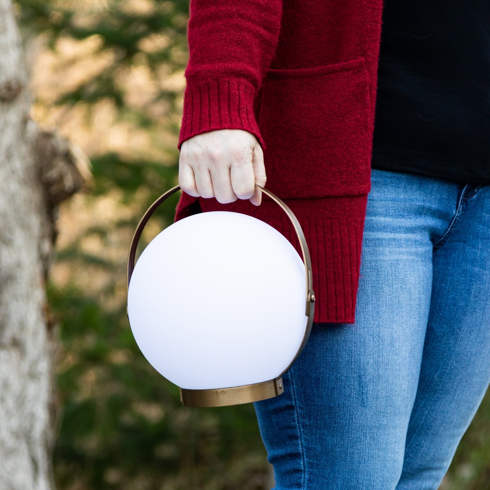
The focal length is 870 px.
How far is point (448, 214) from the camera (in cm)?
98.3
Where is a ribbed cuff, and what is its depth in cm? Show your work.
Pixel: (218, 108)
Endpoints: (183, 113), (253, 104)
Apparent size = sqrt((253 - 183)^2 + (113 - 104)^2) = 71 px
Real size: about 7.1 cm
Depth = focal length * real size / apparent size = 870 * 7.1 / 71 = 87.0 cm
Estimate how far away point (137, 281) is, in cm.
88.8
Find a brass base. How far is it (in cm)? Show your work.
Pixel: (232, 394)
Endpoints: (180, 399), (283, 388)
Apparent size = sqrt((283 - 180)^2 + (399 - 388)^2) = 104 px
Real size: about 10.5 cm
Depth = focal length * real size / apparent size = 870 * 10.5 / 104 = 87.8 cm
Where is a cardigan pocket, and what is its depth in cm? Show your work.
Pixel: (317, 130)
Endpoints: (314, 197), (321, 66)
Apparent size = sqrt((321 - 314)^2 + (197 - 66)^2) = 131 px
Real size: about 13.9 cm
Depth = focal length * real size / apparent size = 870 * 13.9 / 131 = 92.3 cm
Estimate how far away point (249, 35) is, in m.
0.879
